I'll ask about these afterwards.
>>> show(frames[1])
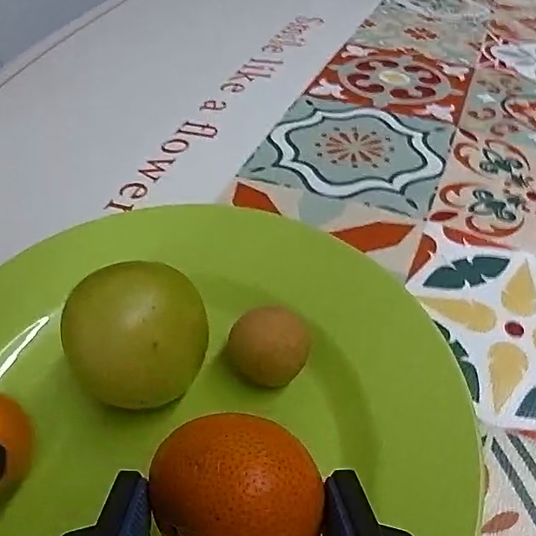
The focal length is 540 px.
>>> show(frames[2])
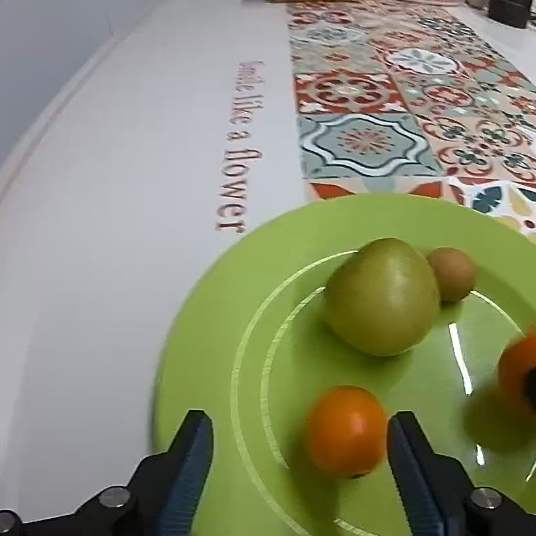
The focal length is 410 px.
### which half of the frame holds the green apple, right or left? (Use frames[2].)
right

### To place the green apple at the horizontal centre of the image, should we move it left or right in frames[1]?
right

